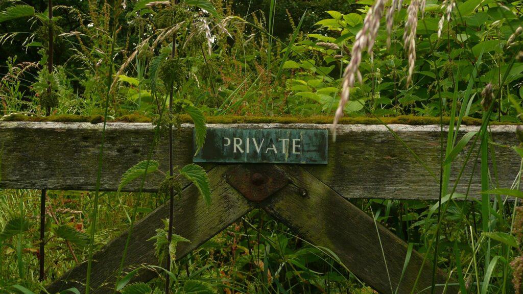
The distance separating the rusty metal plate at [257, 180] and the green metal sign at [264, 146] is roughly 0.07 m.
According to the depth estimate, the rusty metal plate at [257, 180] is 1.32 m from the camera.
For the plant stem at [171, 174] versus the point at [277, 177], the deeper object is the point at [277, 177].
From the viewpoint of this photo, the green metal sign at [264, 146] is 1.32 m away.
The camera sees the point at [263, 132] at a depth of 1.32 m.
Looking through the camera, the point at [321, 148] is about 1.32 m away.
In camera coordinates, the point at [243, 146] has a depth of 1.32 m.
